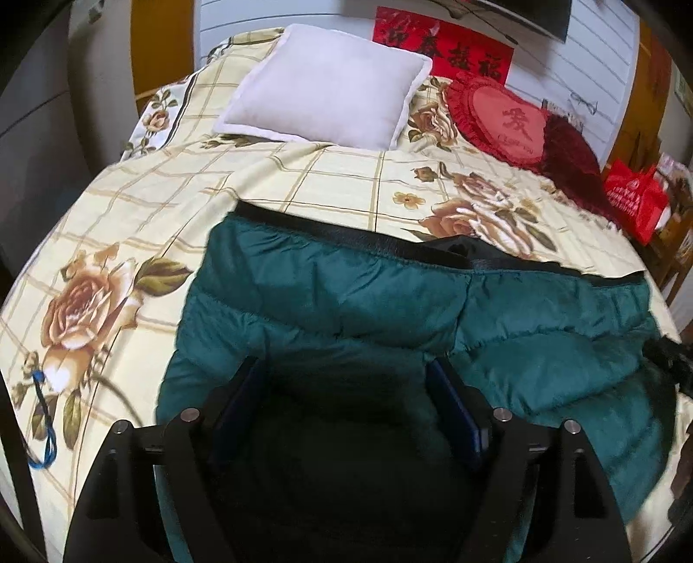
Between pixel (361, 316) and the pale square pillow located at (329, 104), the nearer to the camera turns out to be pixel (361, 316).
